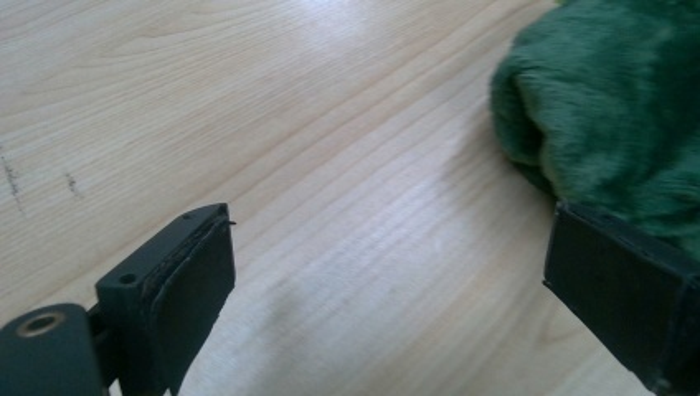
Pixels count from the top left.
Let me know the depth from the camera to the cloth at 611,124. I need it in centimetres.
About 12.1 cm
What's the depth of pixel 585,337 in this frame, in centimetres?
About 13.2 cm
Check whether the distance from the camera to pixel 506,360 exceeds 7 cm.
Yes
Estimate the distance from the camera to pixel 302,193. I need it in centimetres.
About 15.5 cm
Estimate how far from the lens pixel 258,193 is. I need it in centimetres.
About 15.5 cm
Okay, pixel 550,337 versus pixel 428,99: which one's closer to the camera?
Pixel 550,337
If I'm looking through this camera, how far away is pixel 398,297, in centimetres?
About 13.8 cm
